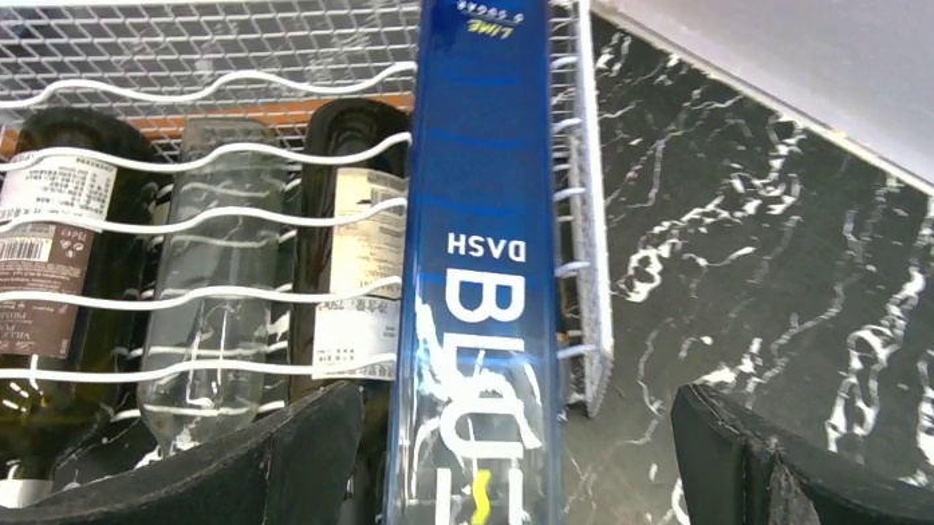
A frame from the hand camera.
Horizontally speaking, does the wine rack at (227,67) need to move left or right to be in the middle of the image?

right

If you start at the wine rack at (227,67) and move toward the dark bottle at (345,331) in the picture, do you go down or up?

down

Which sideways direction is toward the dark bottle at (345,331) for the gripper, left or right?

left

